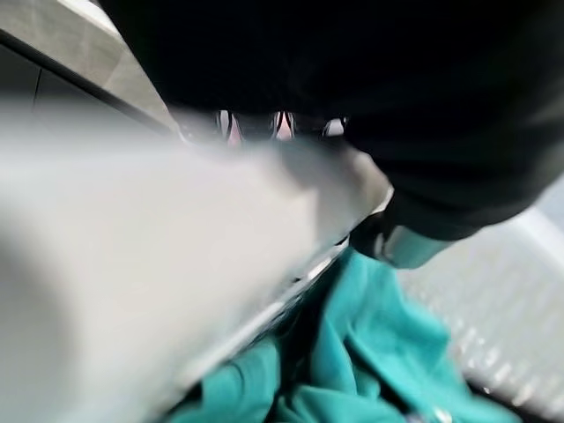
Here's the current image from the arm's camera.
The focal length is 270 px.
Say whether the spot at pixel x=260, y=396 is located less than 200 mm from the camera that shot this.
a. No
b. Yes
b.

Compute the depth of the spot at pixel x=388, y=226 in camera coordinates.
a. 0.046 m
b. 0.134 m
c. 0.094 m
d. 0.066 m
c.

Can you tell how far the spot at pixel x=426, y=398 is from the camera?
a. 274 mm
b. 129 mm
b.

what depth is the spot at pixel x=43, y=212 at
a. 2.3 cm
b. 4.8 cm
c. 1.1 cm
b.

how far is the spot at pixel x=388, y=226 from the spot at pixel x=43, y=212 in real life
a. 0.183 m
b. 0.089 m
b.

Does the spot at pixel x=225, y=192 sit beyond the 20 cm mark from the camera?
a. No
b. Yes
a.

